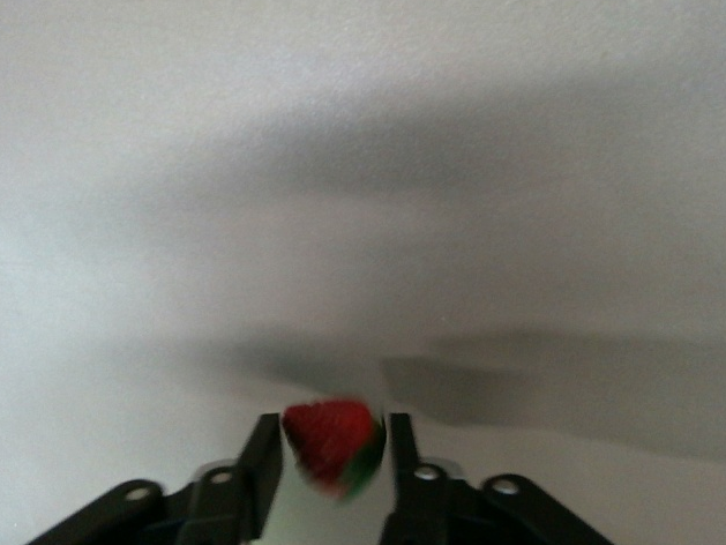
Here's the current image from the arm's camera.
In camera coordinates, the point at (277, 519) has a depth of 27 cm.
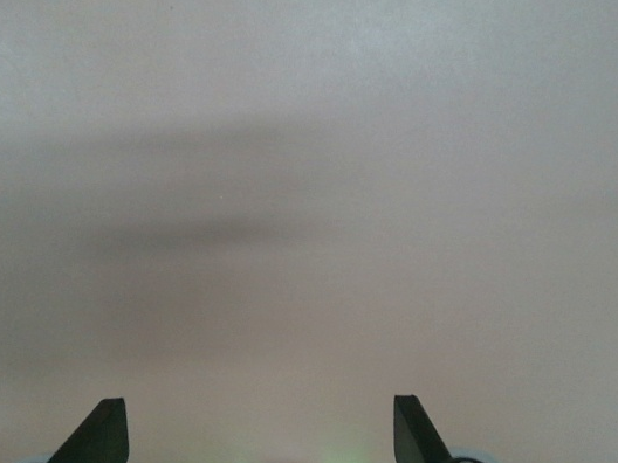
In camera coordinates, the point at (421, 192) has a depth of 56 cm.
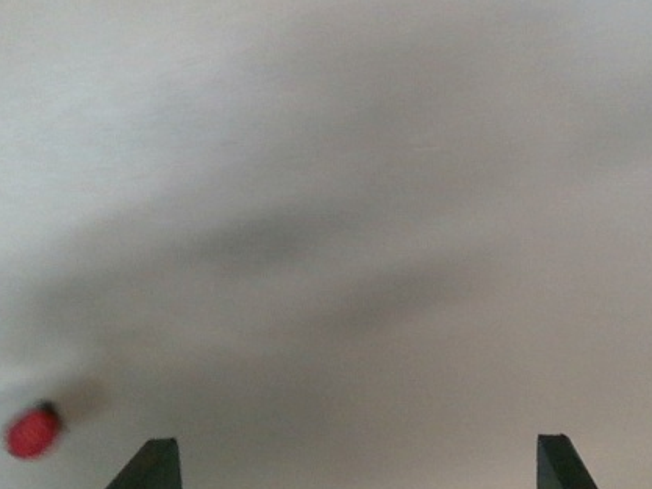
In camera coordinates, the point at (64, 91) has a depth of 34 cm.
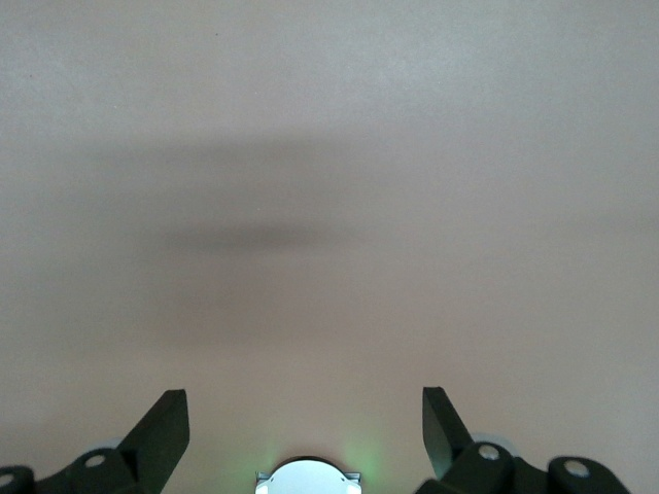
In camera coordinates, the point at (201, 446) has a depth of 70 cm.
